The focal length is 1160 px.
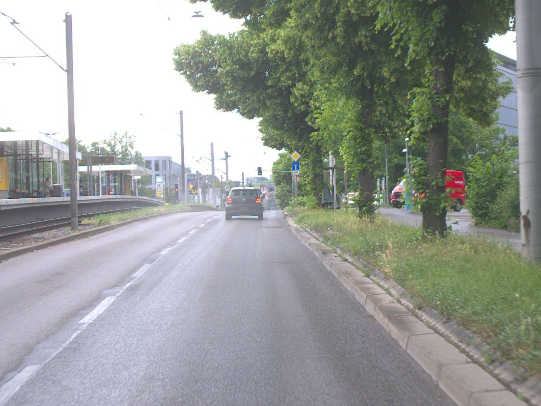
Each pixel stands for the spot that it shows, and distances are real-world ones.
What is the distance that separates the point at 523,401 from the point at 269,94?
1698 inches

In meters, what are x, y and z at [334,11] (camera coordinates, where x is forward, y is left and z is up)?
(28.33, -1.57, 4.64)

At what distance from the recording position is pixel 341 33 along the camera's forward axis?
2850cm

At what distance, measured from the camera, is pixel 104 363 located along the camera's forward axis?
10.0 meters

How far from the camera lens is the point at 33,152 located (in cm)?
6089

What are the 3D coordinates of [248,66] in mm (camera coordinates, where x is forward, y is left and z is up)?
(49927, 941, 5840)

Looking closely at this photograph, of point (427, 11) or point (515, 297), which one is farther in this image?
point (427, 11)

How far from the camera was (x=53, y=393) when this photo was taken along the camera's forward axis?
8.62 meters

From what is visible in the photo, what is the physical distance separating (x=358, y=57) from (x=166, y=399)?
2259cm

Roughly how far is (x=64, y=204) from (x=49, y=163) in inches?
347

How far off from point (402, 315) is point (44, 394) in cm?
476

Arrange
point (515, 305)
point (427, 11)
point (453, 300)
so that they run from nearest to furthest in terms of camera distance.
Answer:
1. point (515, 305)
2. point (453, 300)
3. point (427, 11)

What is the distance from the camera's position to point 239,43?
50.4 meters

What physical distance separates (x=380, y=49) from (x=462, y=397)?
2257 centimetres

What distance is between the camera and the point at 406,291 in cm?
1388

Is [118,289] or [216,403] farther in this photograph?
[118,289]

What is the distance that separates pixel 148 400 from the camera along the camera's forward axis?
8.34 meters

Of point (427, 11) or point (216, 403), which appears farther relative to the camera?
point (427, 11)

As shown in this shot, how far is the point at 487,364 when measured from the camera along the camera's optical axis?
8619 mm

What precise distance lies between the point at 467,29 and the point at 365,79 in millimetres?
10696

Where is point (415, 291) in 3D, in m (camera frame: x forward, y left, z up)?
(13.51, -1.69, -1.02)

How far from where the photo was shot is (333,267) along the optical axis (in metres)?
20.6

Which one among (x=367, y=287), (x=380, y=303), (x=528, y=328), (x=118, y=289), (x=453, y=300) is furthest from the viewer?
(x=118, y=289)
